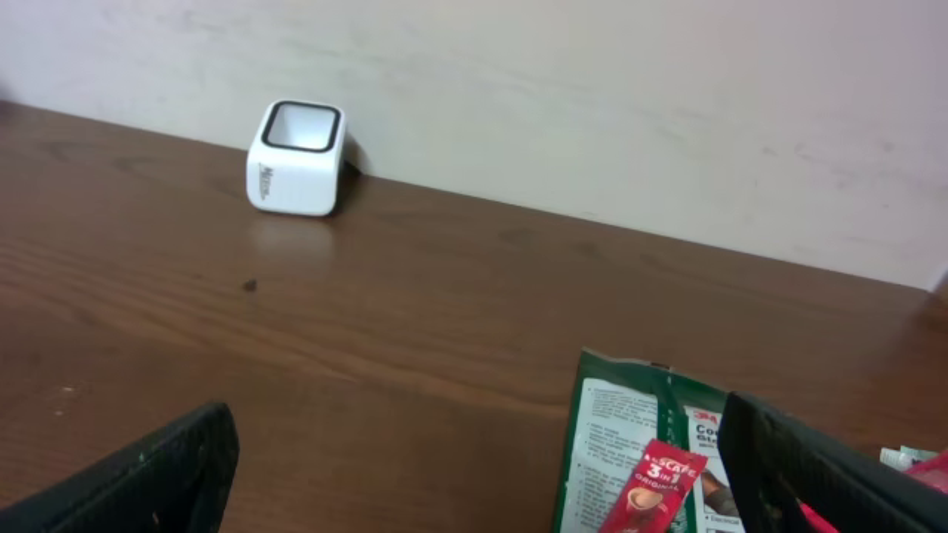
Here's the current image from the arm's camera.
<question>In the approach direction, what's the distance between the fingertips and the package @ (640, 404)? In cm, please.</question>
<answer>That'd be 18.8 centimeters.</answer>
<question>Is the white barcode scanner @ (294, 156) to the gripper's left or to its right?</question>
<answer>Left.</answer>
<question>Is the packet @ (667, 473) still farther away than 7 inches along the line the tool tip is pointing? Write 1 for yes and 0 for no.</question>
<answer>0</answer>
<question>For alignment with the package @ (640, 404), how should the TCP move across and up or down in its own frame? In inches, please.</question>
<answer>The gripper should go 4.6 inches right and 6.0 inches down.</answer>
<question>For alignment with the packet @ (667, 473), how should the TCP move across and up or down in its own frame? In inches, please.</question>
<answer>The in-plane displacement from the gripper axis to the packet @ (667, 473) amounts to 4.5 inches right and 6.1 inches down.</answer>
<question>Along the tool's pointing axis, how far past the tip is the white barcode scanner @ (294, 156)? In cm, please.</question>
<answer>Something like 39.8 centimeters.</answer>
